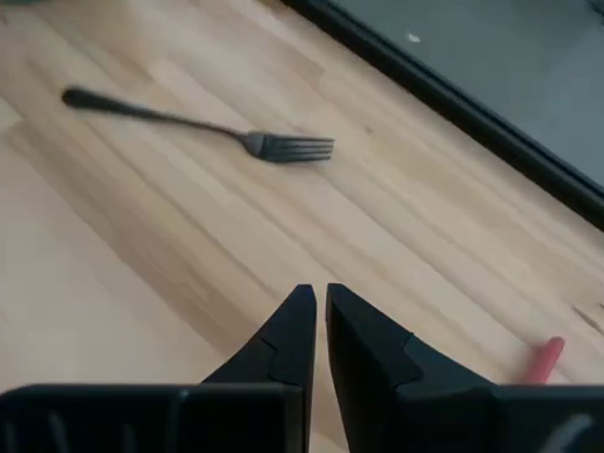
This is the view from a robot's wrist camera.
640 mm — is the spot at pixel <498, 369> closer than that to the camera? yes
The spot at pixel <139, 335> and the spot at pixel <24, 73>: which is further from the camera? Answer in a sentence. The more distant is the spot at pixel <24, 73>.
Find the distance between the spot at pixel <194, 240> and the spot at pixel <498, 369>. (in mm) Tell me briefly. 219 mm or so.
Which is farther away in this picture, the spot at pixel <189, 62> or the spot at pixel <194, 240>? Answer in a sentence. The spot at pixel <189, 62> lies farther out.
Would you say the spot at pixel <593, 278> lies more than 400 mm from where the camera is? no
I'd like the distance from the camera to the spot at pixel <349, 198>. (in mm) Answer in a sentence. I'd say 311 mm.
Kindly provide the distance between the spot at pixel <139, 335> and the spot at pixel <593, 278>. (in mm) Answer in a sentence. That's roughly 333 mm.
